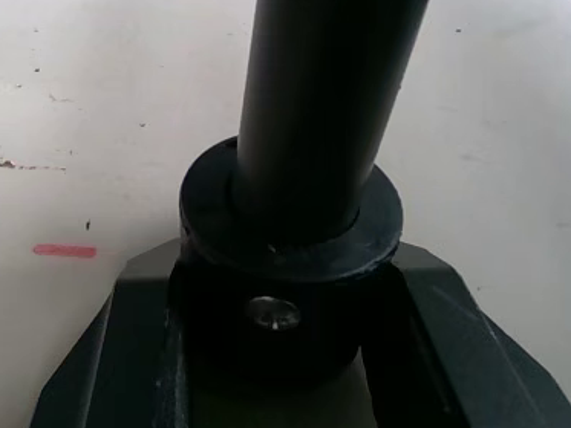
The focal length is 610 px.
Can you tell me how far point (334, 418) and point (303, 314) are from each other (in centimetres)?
2.5

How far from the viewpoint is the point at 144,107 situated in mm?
134

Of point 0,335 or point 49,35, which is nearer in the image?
point 0,335

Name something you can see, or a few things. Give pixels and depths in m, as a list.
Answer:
- base cap (287, 262): 0.071 m

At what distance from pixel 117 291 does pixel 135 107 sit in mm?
72

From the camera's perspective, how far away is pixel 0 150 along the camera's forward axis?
0.120 meters

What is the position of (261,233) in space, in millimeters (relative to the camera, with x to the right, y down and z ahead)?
(-3, 2, 73)

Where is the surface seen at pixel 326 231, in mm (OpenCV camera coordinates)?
(5, 2, 73)

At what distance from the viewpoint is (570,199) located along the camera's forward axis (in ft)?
0.440

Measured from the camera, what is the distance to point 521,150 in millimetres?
142

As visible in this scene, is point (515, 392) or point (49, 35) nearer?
point (515, 392)

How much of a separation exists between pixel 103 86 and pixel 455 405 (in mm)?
107

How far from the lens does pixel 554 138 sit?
0.479ft

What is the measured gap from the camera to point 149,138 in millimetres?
128

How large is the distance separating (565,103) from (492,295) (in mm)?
66

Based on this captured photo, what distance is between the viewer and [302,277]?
0.070 meters

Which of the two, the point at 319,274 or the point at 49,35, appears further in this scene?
the point at 49,35

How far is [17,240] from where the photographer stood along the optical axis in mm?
107
